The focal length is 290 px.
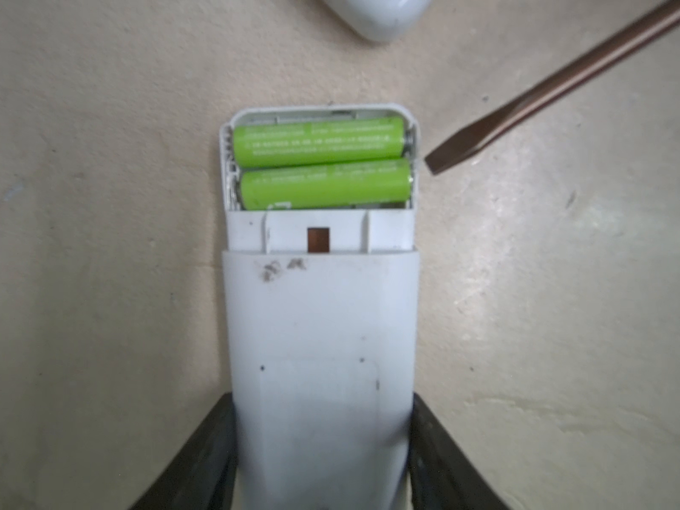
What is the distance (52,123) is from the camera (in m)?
0.08

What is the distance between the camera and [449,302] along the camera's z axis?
0.306 ft

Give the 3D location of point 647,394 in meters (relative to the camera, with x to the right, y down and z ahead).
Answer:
(0.098, 0.041, 0.101)

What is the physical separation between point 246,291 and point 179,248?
33 mm

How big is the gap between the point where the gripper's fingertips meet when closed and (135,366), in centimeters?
6.4

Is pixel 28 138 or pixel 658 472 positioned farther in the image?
pixel 658 472

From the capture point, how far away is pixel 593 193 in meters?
0.09

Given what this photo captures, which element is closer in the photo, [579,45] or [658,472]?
[579,45]

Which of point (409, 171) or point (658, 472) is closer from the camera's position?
point (409, 171)

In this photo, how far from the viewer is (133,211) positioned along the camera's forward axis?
0.281 feet

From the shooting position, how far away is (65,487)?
0.343 ft

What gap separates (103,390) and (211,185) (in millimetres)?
80

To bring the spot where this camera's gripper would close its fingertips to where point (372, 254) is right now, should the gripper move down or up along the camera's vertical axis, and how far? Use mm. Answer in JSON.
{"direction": "up", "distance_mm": 48}

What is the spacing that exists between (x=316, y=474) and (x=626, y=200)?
11.6cm

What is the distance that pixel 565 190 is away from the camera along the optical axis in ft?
0.29

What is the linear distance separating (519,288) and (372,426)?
59 millimetres

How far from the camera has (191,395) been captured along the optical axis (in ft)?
0.32

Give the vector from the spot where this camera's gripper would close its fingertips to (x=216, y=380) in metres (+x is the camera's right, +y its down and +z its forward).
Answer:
(-0.035, -0.008, 0.002)

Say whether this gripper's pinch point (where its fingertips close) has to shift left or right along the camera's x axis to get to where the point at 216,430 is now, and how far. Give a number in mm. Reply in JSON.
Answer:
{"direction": "left", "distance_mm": 25}

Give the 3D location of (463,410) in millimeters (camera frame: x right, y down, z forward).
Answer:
(41, 48, 101)

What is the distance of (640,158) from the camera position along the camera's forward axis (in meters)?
0.09

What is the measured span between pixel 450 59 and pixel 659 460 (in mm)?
138

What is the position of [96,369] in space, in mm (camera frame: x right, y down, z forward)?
(-86, 38, 96)

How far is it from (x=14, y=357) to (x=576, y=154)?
19.3 cm

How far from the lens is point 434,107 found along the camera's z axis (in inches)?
3.24
